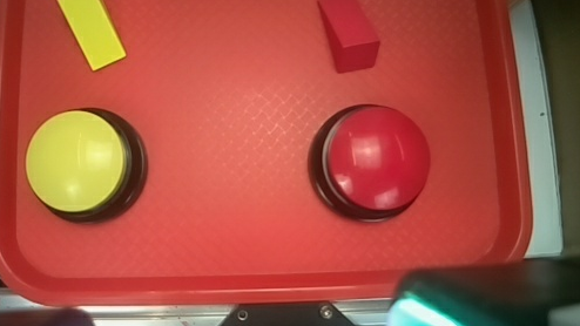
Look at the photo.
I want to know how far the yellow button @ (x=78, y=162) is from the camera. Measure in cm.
26.4 centimeters
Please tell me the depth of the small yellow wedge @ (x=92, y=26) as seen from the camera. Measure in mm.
291 millimeters
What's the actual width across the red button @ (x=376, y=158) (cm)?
7.7 centimeters
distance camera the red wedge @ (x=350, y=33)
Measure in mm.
288 millimeters
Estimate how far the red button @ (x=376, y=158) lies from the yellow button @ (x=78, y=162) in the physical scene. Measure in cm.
20.6 centimeters
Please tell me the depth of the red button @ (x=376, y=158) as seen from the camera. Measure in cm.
26.8 centimeters
